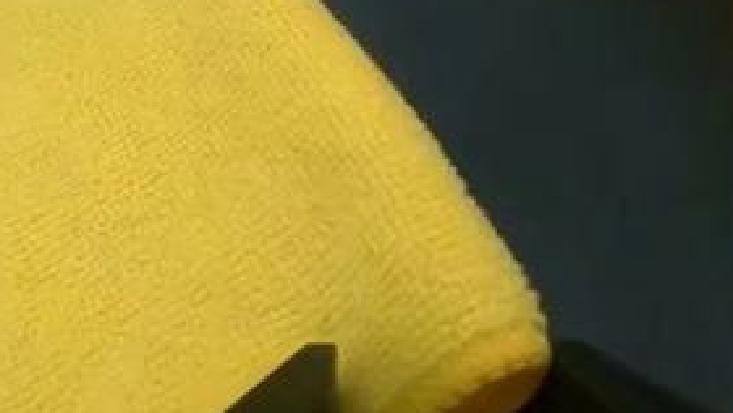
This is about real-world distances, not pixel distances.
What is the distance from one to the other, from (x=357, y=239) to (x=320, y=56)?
0.113 ft

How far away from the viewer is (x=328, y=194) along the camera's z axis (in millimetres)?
122

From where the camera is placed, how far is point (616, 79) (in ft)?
0.432

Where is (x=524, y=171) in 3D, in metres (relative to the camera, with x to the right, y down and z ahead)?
(0.024, -0.005, 0.128)

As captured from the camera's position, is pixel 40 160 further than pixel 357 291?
Yes

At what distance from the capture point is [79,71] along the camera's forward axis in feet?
0.505

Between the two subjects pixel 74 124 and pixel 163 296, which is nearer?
pixel 163 296

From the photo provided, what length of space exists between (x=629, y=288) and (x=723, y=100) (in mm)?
33

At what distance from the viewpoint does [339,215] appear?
0.120 m

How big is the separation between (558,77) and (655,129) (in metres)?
0.018

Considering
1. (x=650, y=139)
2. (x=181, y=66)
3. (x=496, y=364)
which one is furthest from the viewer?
(x=181, y=66)

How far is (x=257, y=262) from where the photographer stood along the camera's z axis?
12.2 cm

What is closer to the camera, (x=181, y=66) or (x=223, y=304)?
(x=223, y=304)

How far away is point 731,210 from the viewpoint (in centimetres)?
11.7

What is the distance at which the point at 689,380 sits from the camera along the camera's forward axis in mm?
107

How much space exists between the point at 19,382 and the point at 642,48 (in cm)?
10.8

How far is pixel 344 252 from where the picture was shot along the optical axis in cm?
11.7

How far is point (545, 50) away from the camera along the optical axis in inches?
5.43

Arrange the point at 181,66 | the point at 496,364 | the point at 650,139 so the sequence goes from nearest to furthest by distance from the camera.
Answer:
the point at 496,364 < the point at 650,139 < the point at 181,66

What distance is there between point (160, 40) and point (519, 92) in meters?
0.064

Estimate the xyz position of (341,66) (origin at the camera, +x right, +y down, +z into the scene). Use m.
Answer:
(-0.004, -0.022, 0.132)

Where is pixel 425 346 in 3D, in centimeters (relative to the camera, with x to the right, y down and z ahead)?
(0.7, 1.7, 10.5)
